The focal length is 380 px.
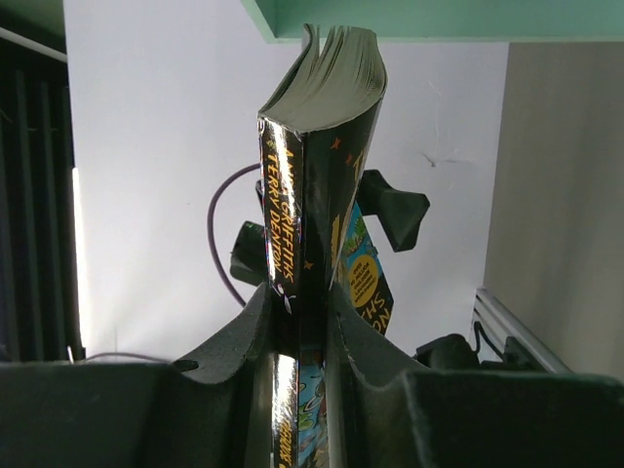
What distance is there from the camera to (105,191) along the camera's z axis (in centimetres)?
87.8

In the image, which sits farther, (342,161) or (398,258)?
(398,258)

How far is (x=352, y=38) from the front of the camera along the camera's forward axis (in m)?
0.106

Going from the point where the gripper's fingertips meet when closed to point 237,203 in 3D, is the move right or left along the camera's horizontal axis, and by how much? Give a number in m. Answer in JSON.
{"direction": "left", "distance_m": 0.159}

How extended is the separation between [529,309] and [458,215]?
0.900 ft

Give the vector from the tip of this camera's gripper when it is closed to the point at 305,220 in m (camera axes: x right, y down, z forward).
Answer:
(0.002, -0.025, -0.048)

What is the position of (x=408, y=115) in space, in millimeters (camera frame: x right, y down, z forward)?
(192, -243, 760)

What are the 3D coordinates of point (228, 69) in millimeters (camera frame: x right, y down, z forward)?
(-173, -348, 789)

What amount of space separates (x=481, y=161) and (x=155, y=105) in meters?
0.692

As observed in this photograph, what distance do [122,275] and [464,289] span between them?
78.4 cm

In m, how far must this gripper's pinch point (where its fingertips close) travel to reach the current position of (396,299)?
0.716

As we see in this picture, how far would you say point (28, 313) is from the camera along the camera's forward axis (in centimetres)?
205.3

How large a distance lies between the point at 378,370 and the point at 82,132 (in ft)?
3.248

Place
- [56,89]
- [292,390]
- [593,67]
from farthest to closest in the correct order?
1. [56,89]
2. [593,67]
3. [292,390]

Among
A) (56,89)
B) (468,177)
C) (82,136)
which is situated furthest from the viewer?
(56,89)

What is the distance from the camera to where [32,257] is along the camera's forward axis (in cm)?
200.9

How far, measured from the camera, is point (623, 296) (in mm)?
355

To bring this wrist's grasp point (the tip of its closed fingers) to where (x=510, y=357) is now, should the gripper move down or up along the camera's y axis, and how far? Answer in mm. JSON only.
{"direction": "down", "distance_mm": 160}

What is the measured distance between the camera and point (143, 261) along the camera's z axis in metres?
0.895

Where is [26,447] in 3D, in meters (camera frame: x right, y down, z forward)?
(-0.022, 0.016, 0.030)

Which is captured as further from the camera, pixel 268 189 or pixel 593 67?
pixel 593 67

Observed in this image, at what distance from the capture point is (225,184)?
0.827 metres

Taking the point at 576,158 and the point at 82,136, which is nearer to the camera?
the point at 576,158

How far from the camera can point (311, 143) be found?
89 millimetres

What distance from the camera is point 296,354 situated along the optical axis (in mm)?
122

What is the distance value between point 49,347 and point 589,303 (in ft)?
8.799

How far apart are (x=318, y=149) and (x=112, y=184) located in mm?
912
